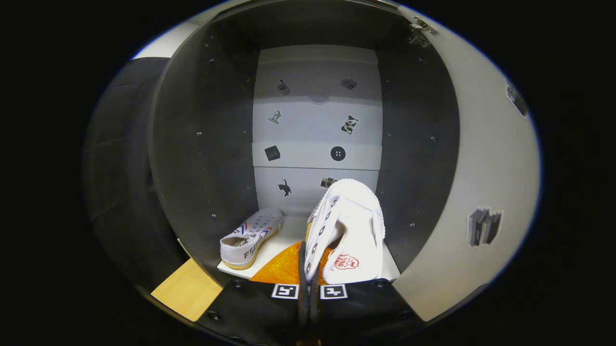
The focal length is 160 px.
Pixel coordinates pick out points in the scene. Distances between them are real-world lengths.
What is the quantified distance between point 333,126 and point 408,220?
0.298m

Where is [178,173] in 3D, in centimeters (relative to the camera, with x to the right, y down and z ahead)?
(-18.0, -0.9, 15.5)

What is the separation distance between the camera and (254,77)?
32.6cm

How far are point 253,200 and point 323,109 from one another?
338mm

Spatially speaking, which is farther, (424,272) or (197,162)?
(197,162)

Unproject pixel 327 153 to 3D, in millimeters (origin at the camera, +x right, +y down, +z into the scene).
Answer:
(38, -77, 394)

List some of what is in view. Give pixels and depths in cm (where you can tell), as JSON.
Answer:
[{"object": "door", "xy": [476, 192]}, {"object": "open shoe cabinet", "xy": [202, 158], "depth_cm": 20.7}]

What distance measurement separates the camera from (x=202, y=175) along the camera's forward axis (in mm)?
210

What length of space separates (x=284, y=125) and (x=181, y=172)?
0.283m

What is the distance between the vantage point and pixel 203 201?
0.693ft

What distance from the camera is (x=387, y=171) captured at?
339 mm

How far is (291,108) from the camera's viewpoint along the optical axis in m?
0.363

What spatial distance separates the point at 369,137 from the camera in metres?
0.373

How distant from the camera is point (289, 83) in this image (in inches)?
13.39

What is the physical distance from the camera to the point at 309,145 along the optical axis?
39.1cm

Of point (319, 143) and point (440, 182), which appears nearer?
point (440, 182)

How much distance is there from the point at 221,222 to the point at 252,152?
0.230m

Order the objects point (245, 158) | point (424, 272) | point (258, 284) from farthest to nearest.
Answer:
point (245, 158)
point (424, 272)
point (258, 284)
